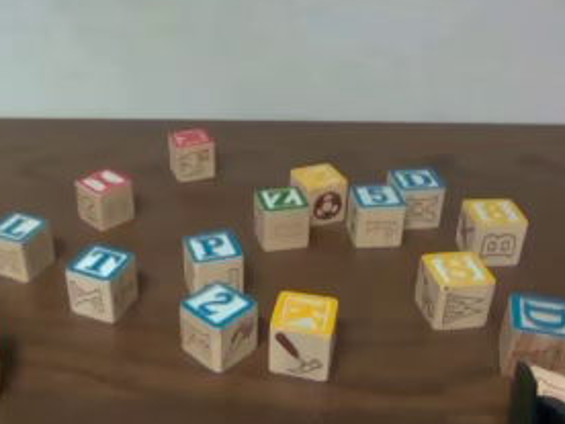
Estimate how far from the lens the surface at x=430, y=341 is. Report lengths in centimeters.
About 37.1 cm
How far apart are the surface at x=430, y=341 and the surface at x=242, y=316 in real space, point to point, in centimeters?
About 10.6 cm
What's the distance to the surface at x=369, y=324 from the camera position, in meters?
About 0.380 m
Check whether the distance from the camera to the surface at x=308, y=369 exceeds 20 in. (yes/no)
No
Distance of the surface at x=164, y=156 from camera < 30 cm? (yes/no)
No
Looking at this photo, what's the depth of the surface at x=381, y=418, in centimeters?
About 32.3 cm
